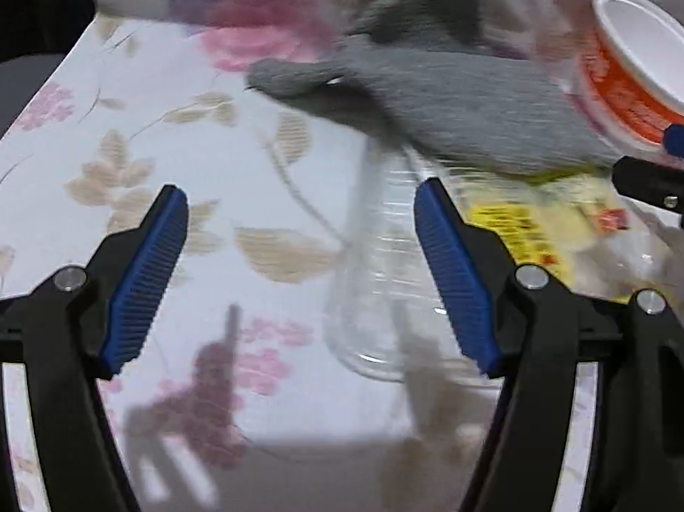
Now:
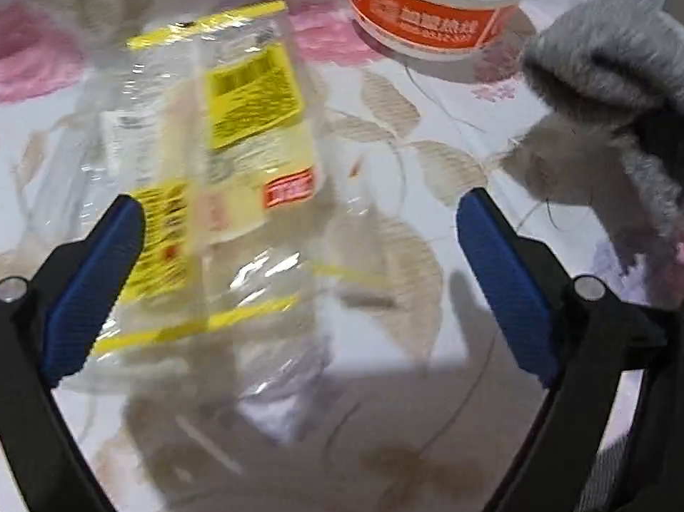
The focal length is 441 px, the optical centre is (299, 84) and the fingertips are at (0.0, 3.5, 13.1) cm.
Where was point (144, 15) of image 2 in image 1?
[404, 35]
